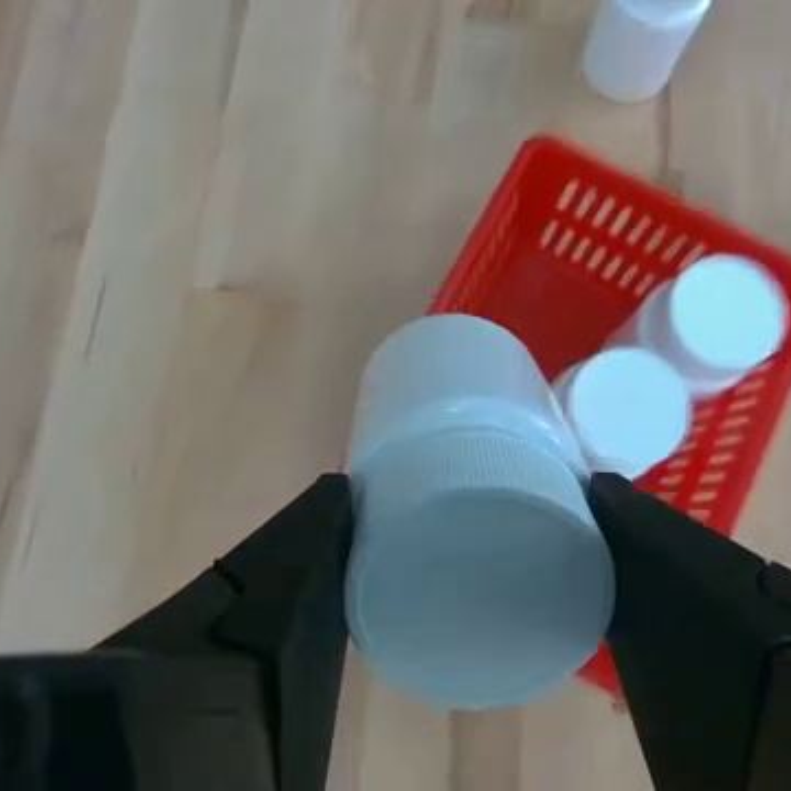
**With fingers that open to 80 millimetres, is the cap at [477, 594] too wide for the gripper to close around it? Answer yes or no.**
no

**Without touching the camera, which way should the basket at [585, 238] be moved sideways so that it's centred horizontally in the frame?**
left

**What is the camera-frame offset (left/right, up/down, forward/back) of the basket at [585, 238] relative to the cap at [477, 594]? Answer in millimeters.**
right by 55; up by 83; forward by 180

